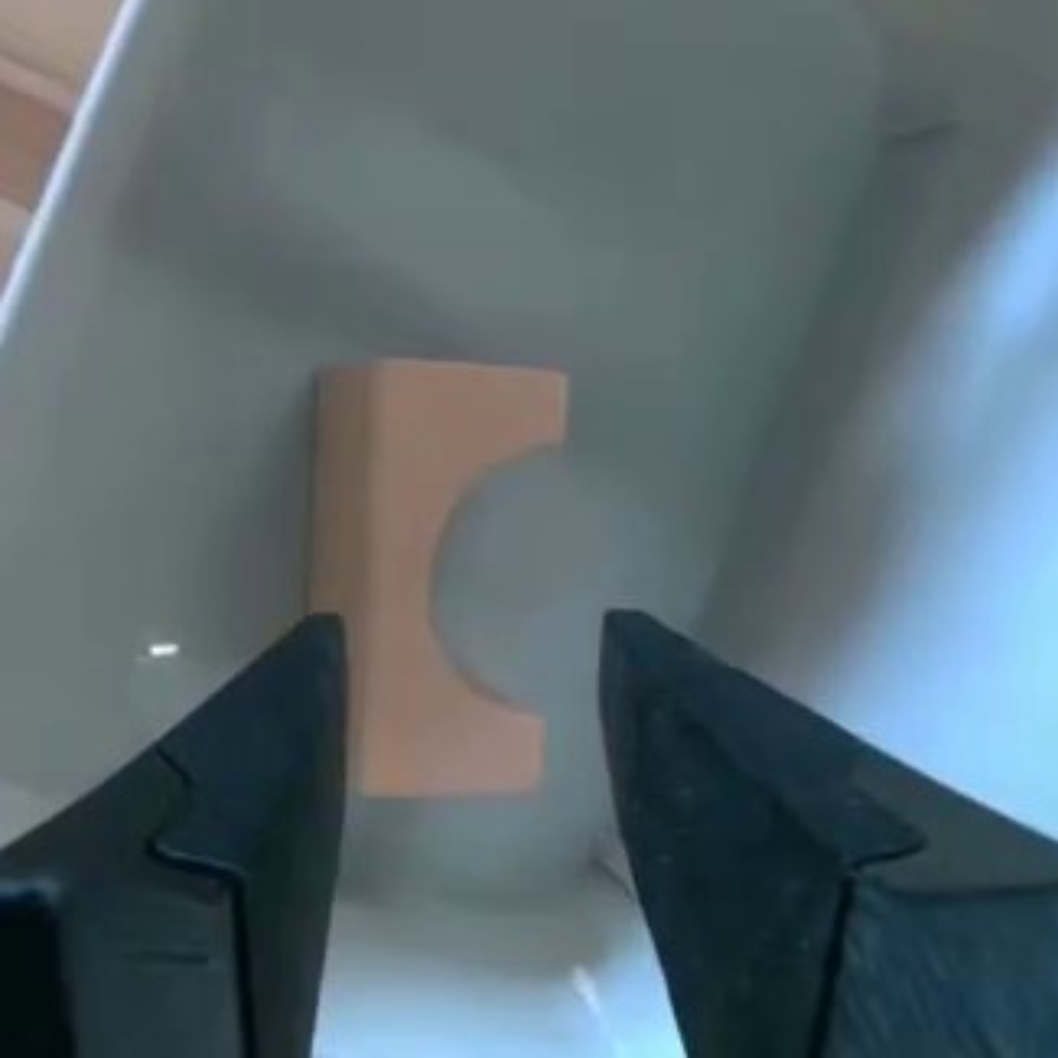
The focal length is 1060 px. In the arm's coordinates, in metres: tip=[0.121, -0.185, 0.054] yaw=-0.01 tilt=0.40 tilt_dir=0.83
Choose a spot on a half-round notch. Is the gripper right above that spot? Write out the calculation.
Half-round notch: pixel (415, 551)
Spot straight below the gripper: (374, 584)
Offset right in the picture ≈ 0.006 m
Offset up in the picture ≈ 0.004 m
Picture right, in the arm's axes = (cos(yaw), sin(yaw)) = (cos(-0.01), sin(-0.01)) = (1.000, -0.010)
Picture up, in the arm's axes = (-sin(yaw), cos(yaw)) = (0.010, 1.000)
Move = offset right × picture right + offset up × picture up = 0.006 × (1.000, -0.010) + 0.004 × (0.010, 1.000) = (0.006, 0.004) m
Goal = tip + move = (0.121, -0.185) + (0.006, 0.004) = (0.127, -0.181) m
Length of the move = √(0.006² + 0.004²) = 0.007 m
Lined up (within 0.02 m)? 0.007 < 0.02, so yes
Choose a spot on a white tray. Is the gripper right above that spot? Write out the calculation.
White tray: pixel (952, 375)
Spot straight below the gripper: (374, 584)
Offset right in the picture ≈ 0.095 m
Offset up in the picture ≈ 0.031 m
Picture right, in the arm's axes = (cos(yaw), sin(yaw)) = (cos(-0.01), sin(-0.01)) = (1.000, -0.010)
Picture up, in the arm's axes = (-sin(yaw), cos(yaw)) = (0.010, 1.000)
Move = offset right × picture right + offset up × picture up = 0.095 × (1.000, -0.010) + 0.031 × (0.010, 1.000) = (0.095, 0.030) m
Goal = tip + move = (0.121, -0.185) + (0.095, 0.030) = (0.216, -0.155) m
Length of the move = √(0.095² + 0.030²) = 0.100 m
Lined up (within 0.02 m)? 0.100 ≥ 0.02, so no
